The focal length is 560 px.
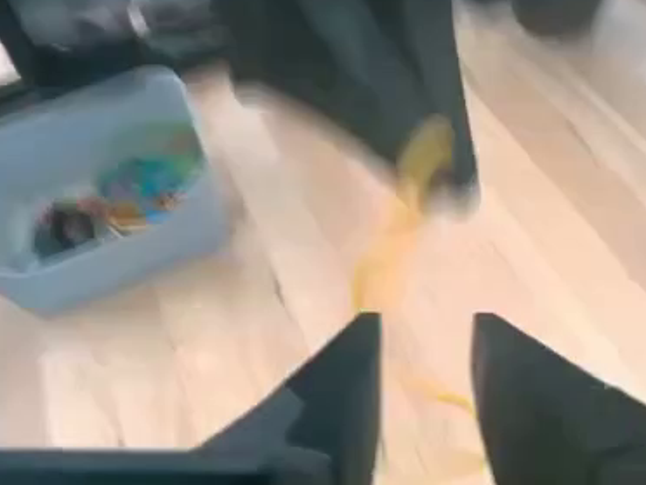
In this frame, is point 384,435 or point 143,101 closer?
point 384,435

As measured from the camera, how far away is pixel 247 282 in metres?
0.451

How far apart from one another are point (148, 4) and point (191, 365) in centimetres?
30.1

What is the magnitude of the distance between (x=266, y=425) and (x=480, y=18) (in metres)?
0.614

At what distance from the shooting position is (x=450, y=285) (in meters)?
0.420

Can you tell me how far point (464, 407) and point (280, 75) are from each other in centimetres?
27.1

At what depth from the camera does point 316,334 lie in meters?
0.415

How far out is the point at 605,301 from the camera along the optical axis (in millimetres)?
393

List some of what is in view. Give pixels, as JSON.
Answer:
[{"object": "held band", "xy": [412, 174]}]

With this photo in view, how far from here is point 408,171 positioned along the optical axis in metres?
0.149

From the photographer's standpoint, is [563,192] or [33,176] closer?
[563,192]

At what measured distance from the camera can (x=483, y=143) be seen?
0.496 m

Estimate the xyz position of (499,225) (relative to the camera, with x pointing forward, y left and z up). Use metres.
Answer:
(0.444, -0.141, 0.014)

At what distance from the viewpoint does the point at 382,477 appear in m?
0.350

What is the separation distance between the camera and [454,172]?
14.0 centimetres

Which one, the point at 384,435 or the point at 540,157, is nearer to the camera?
the point at 384,435

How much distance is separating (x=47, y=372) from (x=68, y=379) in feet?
0.064

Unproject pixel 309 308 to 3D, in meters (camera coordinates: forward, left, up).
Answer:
(0.429, 0.009, -0.050)
